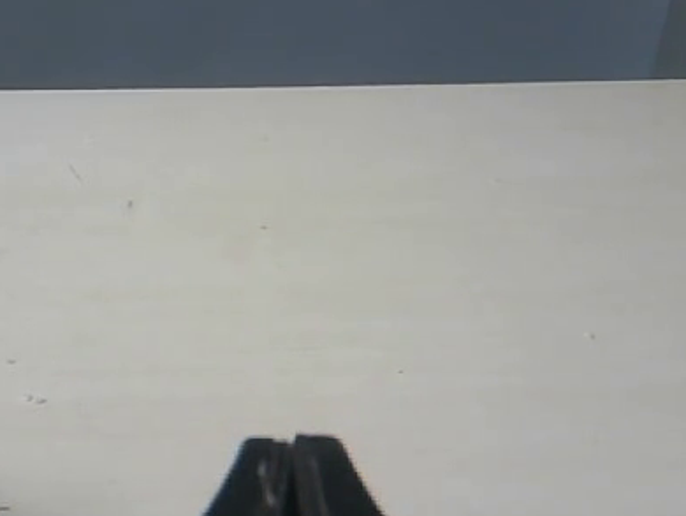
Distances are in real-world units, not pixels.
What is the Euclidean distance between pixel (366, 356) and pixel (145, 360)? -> 10 centimetres
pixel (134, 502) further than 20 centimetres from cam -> yes
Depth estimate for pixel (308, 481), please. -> 10 centimetres
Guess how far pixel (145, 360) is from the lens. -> 40 centimetres
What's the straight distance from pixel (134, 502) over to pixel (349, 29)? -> 67 centimetres
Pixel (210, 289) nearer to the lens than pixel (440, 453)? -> no
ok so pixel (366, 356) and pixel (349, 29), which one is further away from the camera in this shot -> pixel (349, 29)
